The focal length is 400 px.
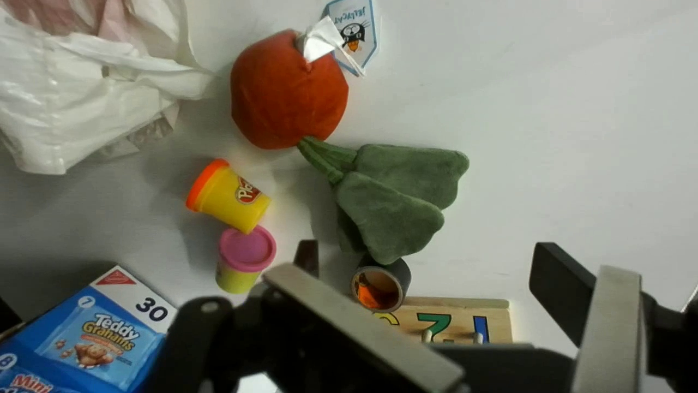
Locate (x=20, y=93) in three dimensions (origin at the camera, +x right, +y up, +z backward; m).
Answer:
(-0.168, 0.053, -0.203)

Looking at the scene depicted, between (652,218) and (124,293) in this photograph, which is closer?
(652,218)

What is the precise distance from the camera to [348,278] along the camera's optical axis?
0.36 metres

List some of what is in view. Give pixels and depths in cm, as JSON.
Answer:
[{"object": "crumpled white plastic bag", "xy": [82, 103], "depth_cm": 22.5}, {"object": "orange lid", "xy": [206, 183], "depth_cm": 32.1}, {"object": "pink lid", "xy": [248, 256], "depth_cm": 35.0}, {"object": "plush radish", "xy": [289, 93], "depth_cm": 24.0}, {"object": "dark tape roll", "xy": [381, 286], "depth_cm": 35.2}, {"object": "paper tag", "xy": [354, 33], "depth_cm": 26.8}]

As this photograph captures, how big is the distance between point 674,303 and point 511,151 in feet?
0.53

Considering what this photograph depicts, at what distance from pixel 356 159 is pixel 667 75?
19.0 cm

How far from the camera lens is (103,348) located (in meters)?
0.40

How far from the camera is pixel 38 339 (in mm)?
374

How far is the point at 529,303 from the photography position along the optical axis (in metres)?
0.32

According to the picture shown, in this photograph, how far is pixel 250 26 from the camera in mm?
302

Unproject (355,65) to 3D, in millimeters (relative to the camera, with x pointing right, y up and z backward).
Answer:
(3, 89, -268)

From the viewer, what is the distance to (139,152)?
0.39 m

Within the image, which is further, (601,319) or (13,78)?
(13,78)

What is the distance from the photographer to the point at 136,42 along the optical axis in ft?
1.06

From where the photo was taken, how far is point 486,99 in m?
0.27

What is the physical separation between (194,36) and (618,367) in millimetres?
343

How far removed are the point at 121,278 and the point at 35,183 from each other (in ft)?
0.50

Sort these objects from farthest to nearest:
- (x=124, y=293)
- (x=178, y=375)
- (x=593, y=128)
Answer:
1. (x=124, y=293)
2. (x=593, y=128)
3. (x=178, y=375)
